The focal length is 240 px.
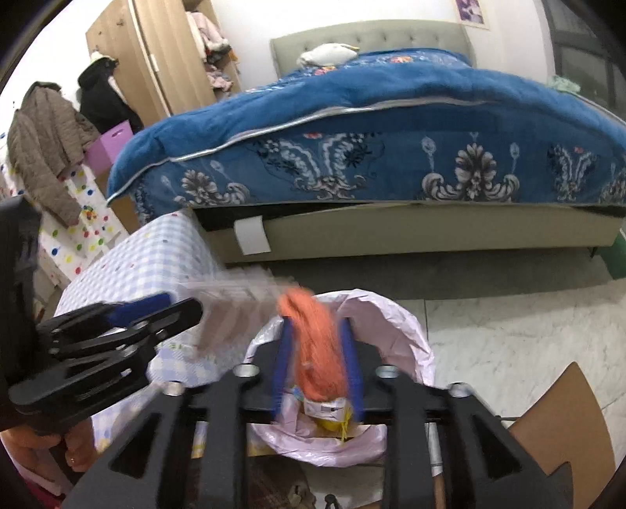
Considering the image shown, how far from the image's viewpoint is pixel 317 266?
32.64 inches

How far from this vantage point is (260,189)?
0.488 m

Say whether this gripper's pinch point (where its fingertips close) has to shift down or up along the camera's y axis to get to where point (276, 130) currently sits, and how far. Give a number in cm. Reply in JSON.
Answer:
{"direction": "up", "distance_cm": 27.7}

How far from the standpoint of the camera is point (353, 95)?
319 mm

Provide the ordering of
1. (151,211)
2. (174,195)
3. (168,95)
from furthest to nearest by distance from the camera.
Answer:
(168,95)
(151,211)
(174,195)

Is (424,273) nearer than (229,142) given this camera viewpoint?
No

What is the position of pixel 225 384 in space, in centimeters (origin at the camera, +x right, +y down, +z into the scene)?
(-3.0, 3.9, 7.0)

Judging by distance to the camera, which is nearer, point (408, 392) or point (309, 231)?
point (408, 392)

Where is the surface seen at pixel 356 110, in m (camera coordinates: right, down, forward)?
(0.065, -0.253, 0.329)

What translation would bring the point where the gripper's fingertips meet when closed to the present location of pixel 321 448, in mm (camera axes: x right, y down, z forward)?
(6, 205, 125)

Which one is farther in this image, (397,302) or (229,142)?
(397,302)

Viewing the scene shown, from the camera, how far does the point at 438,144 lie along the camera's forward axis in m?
0.346

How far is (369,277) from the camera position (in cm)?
74.3

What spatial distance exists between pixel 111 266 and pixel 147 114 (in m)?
1.444

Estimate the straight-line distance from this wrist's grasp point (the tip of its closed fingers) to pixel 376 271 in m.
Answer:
0.653

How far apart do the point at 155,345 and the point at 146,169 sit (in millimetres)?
582

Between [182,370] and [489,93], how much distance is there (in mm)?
602

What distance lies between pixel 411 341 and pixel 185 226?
49.6 cm

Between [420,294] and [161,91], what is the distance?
183.8 cm

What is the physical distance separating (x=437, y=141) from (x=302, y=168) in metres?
0.256

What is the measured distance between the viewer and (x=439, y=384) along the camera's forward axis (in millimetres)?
472

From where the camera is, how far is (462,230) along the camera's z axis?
0.510 metres

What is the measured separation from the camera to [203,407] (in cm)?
6.5

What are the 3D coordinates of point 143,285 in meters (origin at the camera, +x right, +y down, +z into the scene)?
(-0.257, 0.028, 0.293)

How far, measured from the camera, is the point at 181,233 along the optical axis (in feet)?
1.450

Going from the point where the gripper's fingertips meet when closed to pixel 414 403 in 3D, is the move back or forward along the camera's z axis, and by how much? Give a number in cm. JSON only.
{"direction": "back", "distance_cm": 6.7}

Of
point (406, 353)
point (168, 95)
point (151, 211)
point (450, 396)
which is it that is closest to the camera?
point (450, 396)
